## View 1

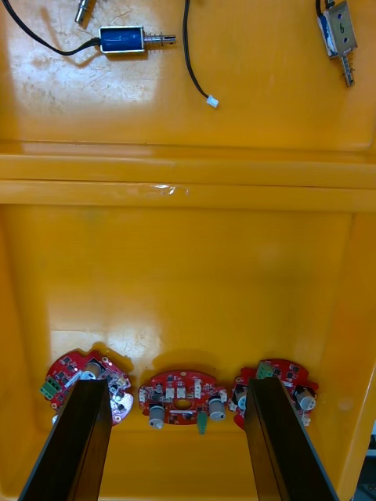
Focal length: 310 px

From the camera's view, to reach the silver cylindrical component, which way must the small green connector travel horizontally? Right.
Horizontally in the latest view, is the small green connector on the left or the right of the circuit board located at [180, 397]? Left.
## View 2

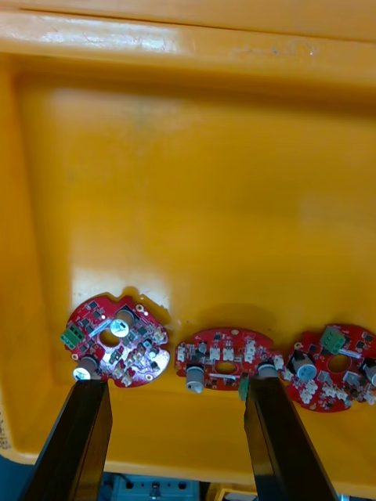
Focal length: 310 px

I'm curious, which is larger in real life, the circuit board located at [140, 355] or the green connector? The circuit board.
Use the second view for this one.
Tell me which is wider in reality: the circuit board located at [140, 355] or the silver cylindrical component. The circuit board.
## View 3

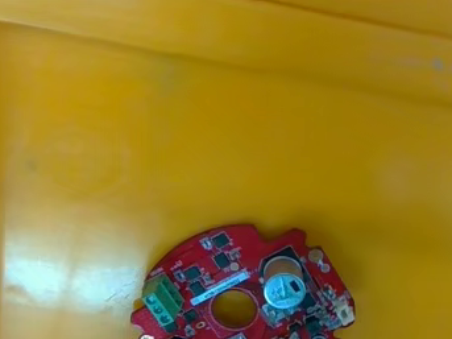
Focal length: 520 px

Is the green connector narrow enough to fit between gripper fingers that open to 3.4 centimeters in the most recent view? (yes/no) Yes.
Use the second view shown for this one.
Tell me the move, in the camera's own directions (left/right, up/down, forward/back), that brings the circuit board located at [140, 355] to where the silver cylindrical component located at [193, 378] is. 4.4 centimeters to the right, 2.0 centimeters down and 0.1 centimeters forward.
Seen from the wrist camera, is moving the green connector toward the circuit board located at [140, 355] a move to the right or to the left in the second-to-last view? Left.
